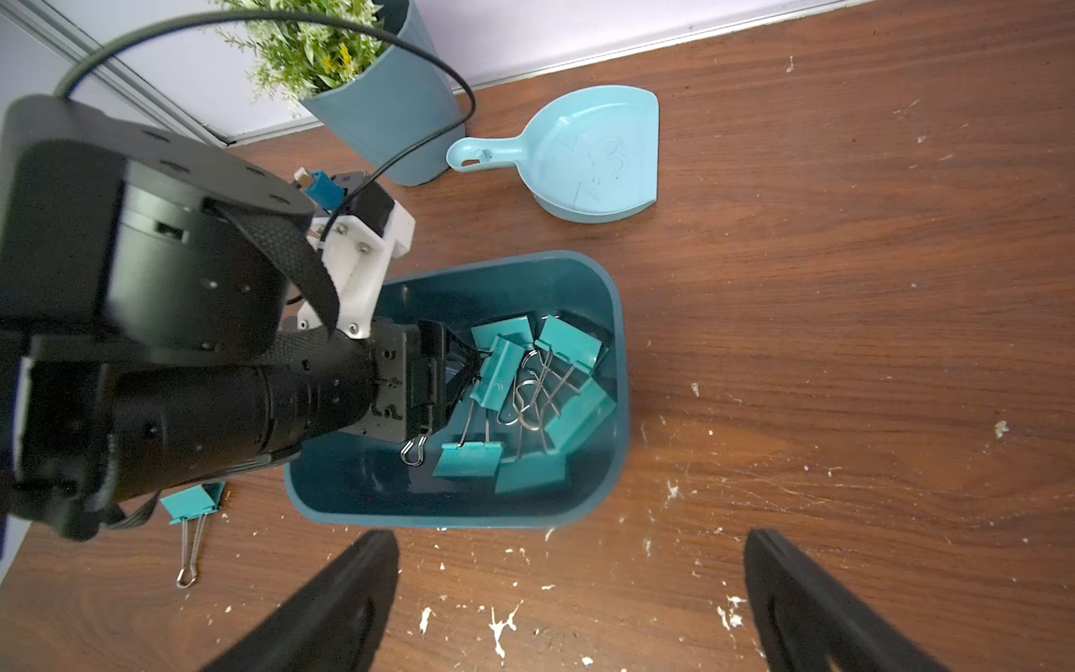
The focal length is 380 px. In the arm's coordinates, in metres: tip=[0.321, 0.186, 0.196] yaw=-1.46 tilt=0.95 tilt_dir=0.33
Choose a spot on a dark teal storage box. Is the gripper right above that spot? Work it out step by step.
Dark teal storage box: at (349, 481)
Where the gripper would land: (630, 543)
Error right in the picture ~ -0.213 m
Error up in the picture ~ 0.038 m
Picture right, in the arm's axes = (cos(yaw), sin(yaw)) = (cos(-1.46), sin(-1.46)) = (0.111, -0.994)
Picture up, in the arm's axes = (-sin(yaw), cos(yaw)) = (0.994, 0.111)
Move = error right * picture right + error up * picture up = -0.213 * (0.111, -0.994) + 0.038 * (0.994, 0.111) = (0.014, 0.216) m
Target = tip + move = (0.321, 0.186) + (0.014, 0.216) = (0.335, 0.402) m
Distance to move = sqrt(0.014**2 + 0.216**2) = 0.216 m
Lined up (within 0.02 m)? 0.216 >= 0.02, so no
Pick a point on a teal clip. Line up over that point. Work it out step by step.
Teal clip: at (591, 404)
Where the gripper would land: (630, 543)
Error right in the picture ~ -0.018 m
Error up in the picture ~ 0.083 m
Picture right, in the arm's axes = (cos(yaw), sin(yaw)) = (cos(-1.46), sin(-1.46)) = (0.111, -0.994)
Picture up, in the arm's axes = (-sin(yaw), cos(yaw)) = (0.994, 0.111)
Move = error right * picture right + error up * picture up = -0.018 * (0.111, -0.994) + 0.083 * (0.994, 0.111) = (0.081, 0.027) m
Target = tip + move = (0.321, 0.186) + (0.081, 0.027) = (0.402, 0.213) m
Distance to move = sqrt(0.081**2 + 0.027**2) = 0.085 m
Lined up before moving (within 0.02 m)? 0.085 >= 0.02, so no
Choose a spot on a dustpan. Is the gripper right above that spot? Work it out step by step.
Dustpan: at (584, 150)
Where the gripper would land: (630, 543)
Error right in the picture ~ -0.015 m
Error up in the picture ~ 0.329 m
Picture right, in the arm's axes = (cos(yaw), sin(yaw)) = (cos(-1.46), sin(-1.46)) = (0.111, -0.994)
Picture up, in the arm's axes = (-sin(yaw), cos(yaw)) = (0.994, 0.111)
Move = error right * picture right + error up * picture up = -0.015 * (0.111, -0.994) + 0.329 * (0.994, 0.111) = (0.325, 0.051) m
Target = tip + move = (0.321, 0.186) + (0.325, 0.051) = (0.646, 0.237) m
Distance to move = sqrt(0.325**2 + 0.051**2) = 0.329 m
Lined up (within 0.02 m)? 0.329 >= 0.02, so no
